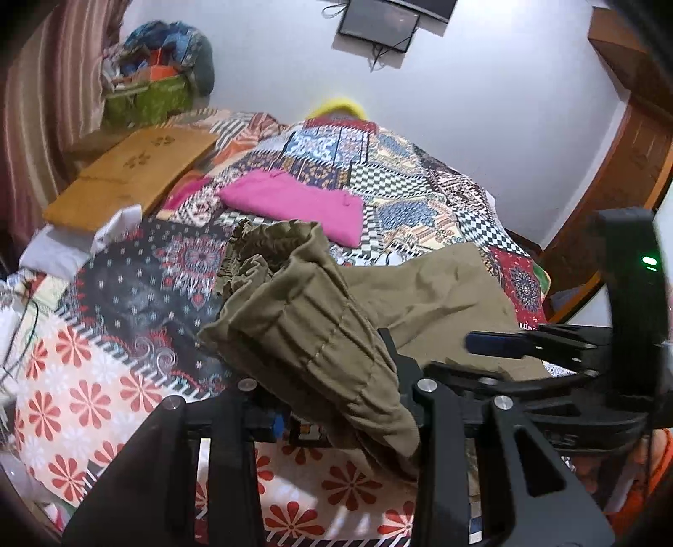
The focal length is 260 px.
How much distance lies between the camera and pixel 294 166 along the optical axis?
563 millimetres

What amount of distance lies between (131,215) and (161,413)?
0.416 metres

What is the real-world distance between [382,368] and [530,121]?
206.7 centimetres

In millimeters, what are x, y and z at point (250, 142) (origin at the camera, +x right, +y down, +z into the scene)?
(-323, -477, 834)

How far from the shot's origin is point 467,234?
472 millimetres

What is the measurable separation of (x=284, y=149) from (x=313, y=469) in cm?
67.0

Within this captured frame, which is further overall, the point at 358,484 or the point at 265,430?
the point at 358,484

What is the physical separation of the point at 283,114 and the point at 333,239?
4.599 feet

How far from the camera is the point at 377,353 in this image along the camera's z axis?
0.074 metres

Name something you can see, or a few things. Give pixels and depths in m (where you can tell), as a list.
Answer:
- pants [311, 332]: 0.067 m
- dark screen [378, 21]
- quilt [105, 378]
- green box [147, 100]: 0.859 m

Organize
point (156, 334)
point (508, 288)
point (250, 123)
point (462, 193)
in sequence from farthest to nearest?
point (250, 123) > point (462, 193) > point (508, 288) > point (156, 334)

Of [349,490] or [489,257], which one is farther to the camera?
[489,257]

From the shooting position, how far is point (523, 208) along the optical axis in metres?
1.740

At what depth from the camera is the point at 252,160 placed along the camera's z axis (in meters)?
0.567

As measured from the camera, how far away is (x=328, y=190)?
1.652 ft

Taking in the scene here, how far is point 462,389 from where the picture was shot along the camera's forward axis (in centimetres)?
11.1

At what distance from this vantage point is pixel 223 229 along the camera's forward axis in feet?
1.068

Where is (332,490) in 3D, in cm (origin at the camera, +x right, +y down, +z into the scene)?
(-0.3, 14.5, 12.4)
